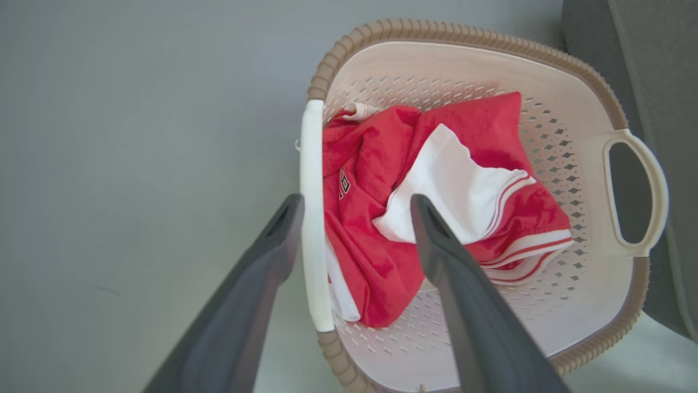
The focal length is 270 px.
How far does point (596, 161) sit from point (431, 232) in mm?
217

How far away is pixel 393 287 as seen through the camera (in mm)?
182

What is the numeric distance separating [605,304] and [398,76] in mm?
231

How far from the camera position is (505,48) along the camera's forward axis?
0.561 feet

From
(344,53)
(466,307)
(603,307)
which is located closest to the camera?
(466,307)

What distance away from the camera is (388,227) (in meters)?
0.18

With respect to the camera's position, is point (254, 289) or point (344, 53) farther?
point (344, 53)

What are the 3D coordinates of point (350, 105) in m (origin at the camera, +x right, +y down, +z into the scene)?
(0.002, -0.057, 0.186)

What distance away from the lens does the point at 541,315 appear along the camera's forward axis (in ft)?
0.66

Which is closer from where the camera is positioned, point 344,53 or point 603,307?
point 344,53

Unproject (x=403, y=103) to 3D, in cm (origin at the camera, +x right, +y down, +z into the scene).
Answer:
(4.1, -6.2, 19.7)

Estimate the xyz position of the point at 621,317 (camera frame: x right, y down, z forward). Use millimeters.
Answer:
(201, 95, 183)

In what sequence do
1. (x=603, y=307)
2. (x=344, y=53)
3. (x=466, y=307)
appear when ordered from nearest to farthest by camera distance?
(x=466, y=307) → (x=344, y=53) → (x=603, y=307)

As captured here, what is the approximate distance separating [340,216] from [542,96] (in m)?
0.19

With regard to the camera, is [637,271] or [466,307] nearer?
[466,307]

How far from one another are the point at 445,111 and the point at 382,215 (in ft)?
0.28

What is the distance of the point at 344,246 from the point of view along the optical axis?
0.18 m

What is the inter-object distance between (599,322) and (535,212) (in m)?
0.09

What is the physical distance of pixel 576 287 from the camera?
0.21 metres

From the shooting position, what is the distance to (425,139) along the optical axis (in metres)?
0.19

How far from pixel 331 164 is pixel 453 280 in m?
0.14

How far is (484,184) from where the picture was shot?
17.9cm

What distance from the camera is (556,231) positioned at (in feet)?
0.62
